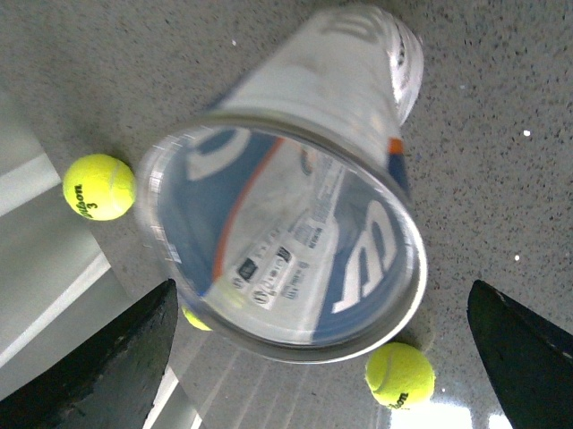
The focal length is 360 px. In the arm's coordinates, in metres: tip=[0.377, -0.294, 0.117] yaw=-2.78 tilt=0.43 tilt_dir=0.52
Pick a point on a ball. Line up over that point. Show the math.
Ball: at (98, 183)
Spot straight below the gripper: (414, 111)
Offset right in the image ≈ -0.271 m
Offset up in the image ≈ -0.095 m
Image right, in the arm's axes = (cos(yaw), sin(yaw)) = (cos(-2.78), sin(-2.78)) = (-0.935, -0.354)
Image up, in the arm's axes = (-sin(yaw), cos(yaw)) = (0.354, -0.935)
Move = offset right · image right + offset up · image up = -0.271 · (-0.935, -0.354) + (-0.095) · (0.354, -0.935) = (0.220, 0.185) m
Target = tip + move = (0.377, -0.294) + (0.220, 0.185) = (0.597, -0.109) m
Distance to move = √(0.220² + 0.185²) = 0.287 m
Already lined up (within 0.02 m)? 0.287 ≥ 0.02, so no
